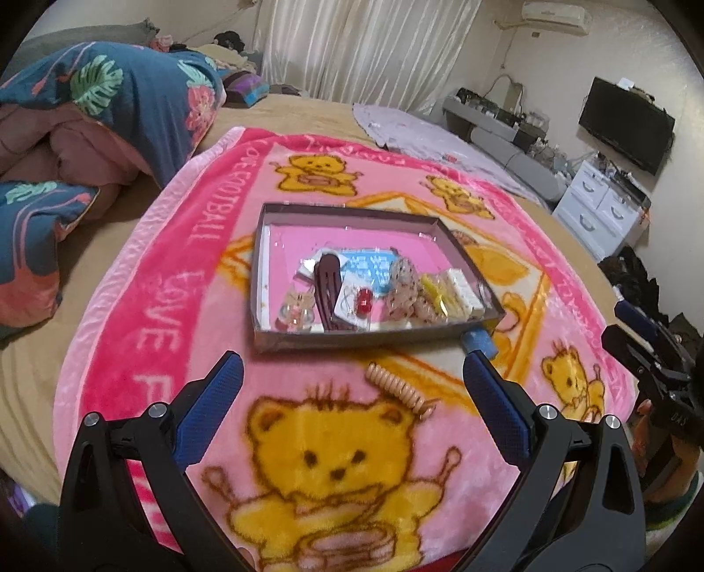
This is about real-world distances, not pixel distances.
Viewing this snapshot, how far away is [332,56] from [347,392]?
281.1 cm

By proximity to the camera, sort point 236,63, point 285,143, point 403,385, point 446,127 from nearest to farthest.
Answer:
1. point 403,385
2. point 285,143
3. point 236,63
4. point 446,127

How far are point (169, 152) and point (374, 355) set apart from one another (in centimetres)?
46.0

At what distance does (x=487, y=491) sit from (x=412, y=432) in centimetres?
10.9

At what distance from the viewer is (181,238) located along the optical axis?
33.2cm

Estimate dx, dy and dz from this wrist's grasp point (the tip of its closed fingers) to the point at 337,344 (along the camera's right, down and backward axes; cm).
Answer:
(-1.4, 2.7, -12.5)

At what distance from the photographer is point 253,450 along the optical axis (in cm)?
17.5

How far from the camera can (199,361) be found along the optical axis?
22.0 centimetres

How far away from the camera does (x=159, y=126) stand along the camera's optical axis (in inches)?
12.00

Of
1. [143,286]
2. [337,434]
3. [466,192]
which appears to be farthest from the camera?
[466,192]

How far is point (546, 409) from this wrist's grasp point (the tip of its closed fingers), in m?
0.092

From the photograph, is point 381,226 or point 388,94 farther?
point 388,94

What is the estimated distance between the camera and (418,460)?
195 mm

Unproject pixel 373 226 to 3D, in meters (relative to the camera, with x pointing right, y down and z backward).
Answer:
(0.036, -0.089, -0.443)

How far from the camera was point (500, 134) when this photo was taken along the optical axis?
1914mm

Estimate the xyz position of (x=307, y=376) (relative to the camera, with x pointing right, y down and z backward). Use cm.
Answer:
(-4.1, 9.0, -24.0)

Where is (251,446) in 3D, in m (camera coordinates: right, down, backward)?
(-0.080, 0.133, -0.177)

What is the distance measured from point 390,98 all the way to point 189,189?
2.703 m

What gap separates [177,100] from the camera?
12.72 inches

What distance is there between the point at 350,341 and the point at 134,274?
288 millimetres

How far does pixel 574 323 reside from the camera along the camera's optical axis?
0.412 m

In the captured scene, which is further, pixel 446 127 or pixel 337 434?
pixel 446 127

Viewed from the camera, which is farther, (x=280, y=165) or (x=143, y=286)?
(x=280, y=165)

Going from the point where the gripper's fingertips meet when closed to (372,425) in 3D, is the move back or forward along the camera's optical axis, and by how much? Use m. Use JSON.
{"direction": "forward", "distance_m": 0.085}

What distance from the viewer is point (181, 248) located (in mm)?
321

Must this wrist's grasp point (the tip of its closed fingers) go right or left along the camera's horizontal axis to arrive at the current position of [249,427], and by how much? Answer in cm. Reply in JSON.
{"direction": "left", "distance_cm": 8.4}
